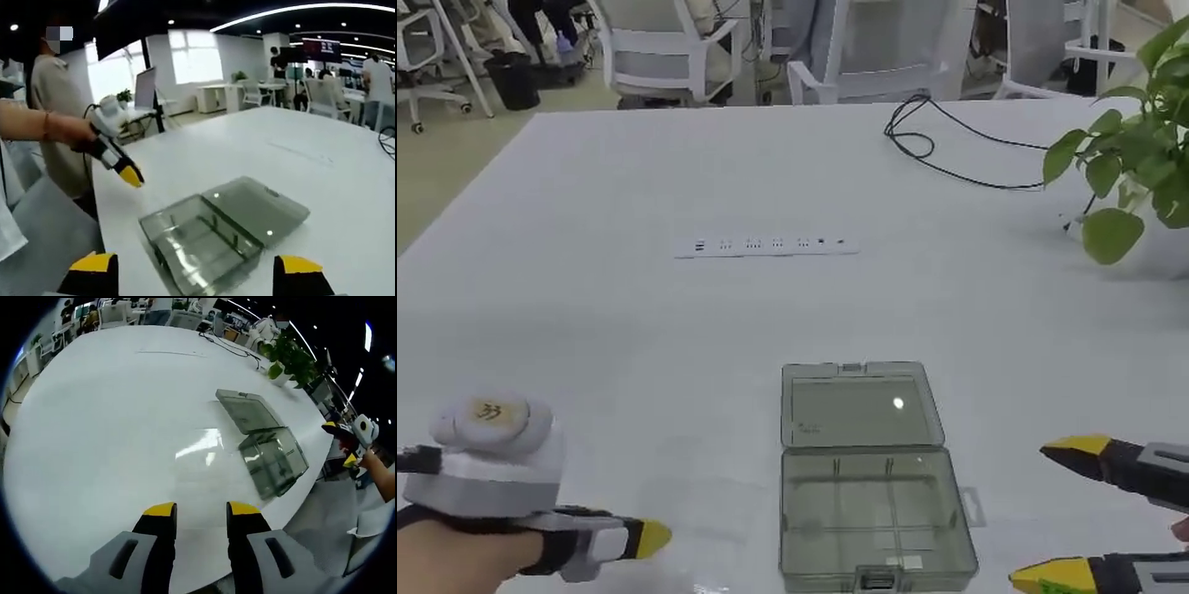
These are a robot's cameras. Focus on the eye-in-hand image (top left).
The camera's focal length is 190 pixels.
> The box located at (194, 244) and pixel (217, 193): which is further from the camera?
pixel (217, 193)
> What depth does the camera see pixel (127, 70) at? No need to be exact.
171 inches
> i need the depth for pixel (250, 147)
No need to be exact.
24 inches
